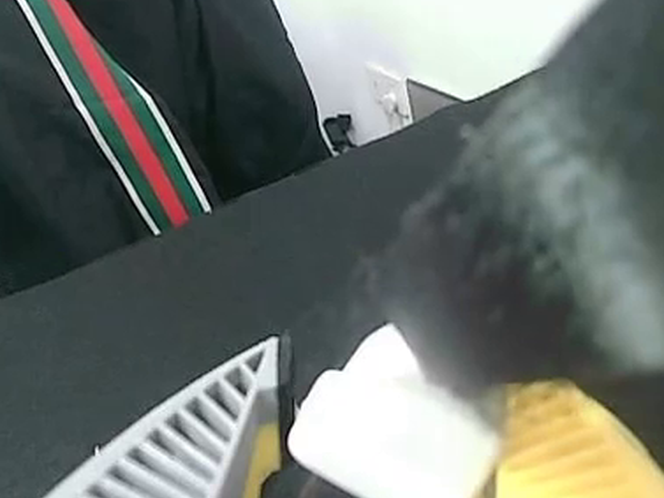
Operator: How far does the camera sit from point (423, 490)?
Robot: approximately 99 millimetres
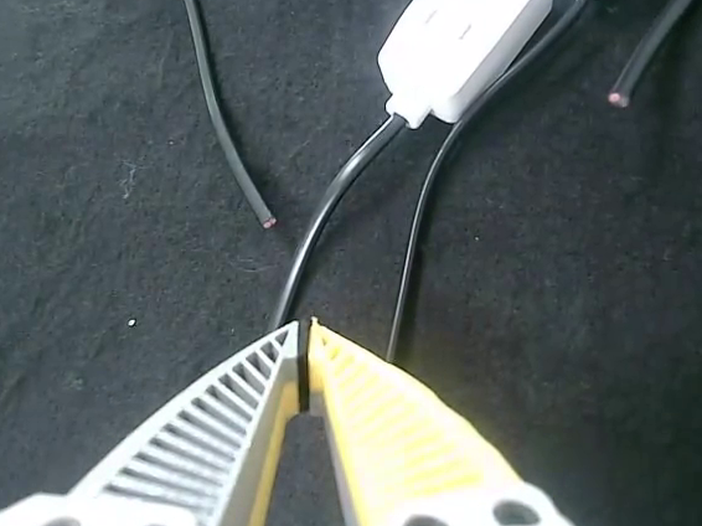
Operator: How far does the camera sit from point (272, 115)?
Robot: approximately 185 millimetres
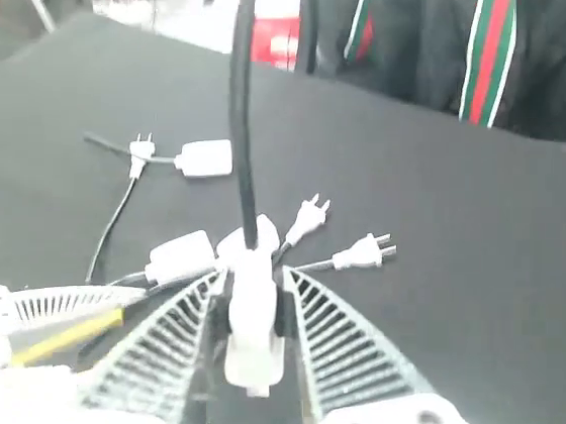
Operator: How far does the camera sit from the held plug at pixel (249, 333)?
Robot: approximately 121 millimetres
